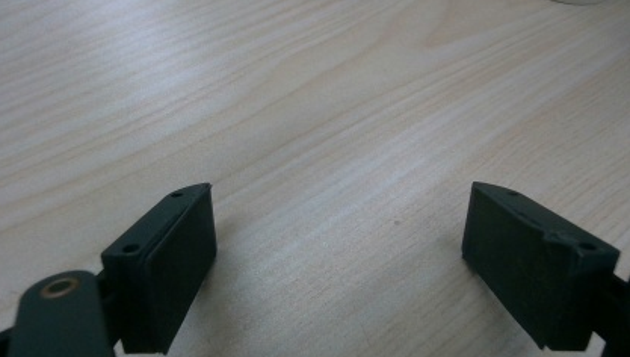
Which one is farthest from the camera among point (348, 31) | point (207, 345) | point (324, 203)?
point (348, 31)

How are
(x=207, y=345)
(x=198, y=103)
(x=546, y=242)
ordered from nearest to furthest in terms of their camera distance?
(x=546, y=242) < (x=207, y=345) < (x=198, y=103)

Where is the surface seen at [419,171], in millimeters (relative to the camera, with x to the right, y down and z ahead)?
(37, -2, 116)

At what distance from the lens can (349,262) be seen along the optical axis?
0.100 meters

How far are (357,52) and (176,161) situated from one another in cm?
9.0

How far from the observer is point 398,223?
10.7 cm

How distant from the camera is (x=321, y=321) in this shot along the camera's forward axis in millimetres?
92

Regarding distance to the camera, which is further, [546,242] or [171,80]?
[171,80]

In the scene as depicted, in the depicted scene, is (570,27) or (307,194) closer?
(307,194)

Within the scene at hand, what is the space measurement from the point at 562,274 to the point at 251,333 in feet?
0.245

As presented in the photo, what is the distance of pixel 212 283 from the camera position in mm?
97

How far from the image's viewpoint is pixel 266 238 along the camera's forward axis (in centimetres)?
10.4

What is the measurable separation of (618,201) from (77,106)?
20.3 cm

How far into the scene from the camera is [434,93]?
0.443 ft

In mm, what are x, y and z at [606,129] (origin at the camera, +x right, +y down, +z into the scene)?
(114, -19, 127)

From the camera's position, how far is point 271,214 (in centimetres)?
10.8

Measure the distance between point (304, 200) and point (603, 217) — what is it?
0.328 feet

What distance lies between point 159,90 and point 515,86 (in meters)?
0.149

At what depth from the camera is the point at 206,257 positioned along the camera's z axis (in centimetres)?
9.0

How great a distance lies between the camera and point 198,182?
4.48 inches

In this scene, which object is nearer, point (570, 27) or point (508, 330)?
point (508, 330)

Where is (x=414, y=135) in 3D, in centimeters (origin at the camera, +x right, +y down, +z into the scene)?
(3.8, -1.6, 12.4)

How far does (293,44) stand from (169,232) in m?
0.111
